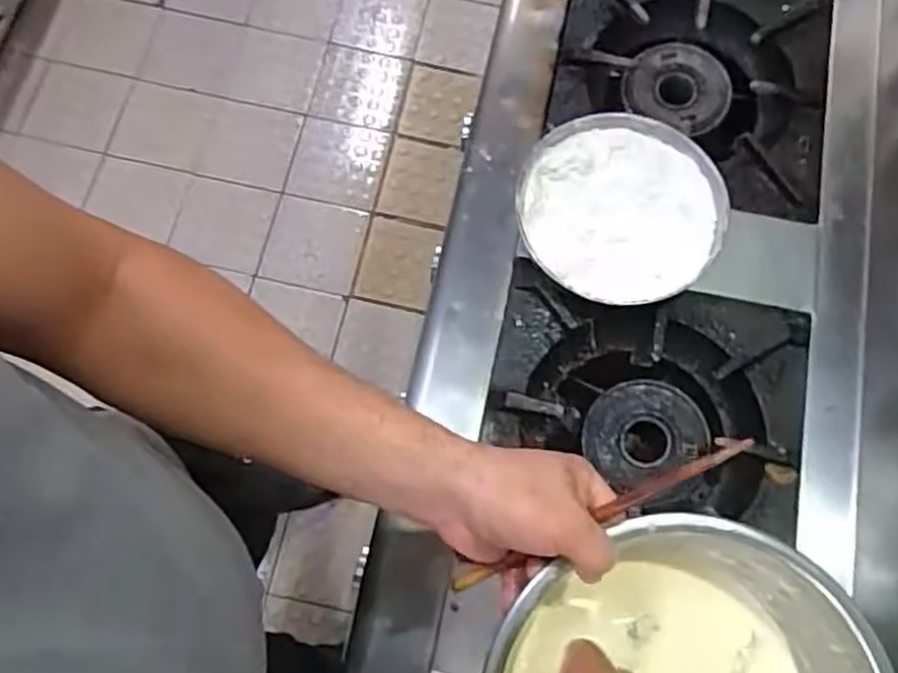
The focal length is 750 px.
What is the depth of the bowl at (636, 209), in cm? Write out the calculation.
Opposite edges: (516, 209), (729, 209)
Actual size ≈ 21.7 cm
Apparent size = 729 - 516 = 213 px
Depth = focal length * actual size / apparent size = 750 * 21.7 / 213 = 76.4 cm
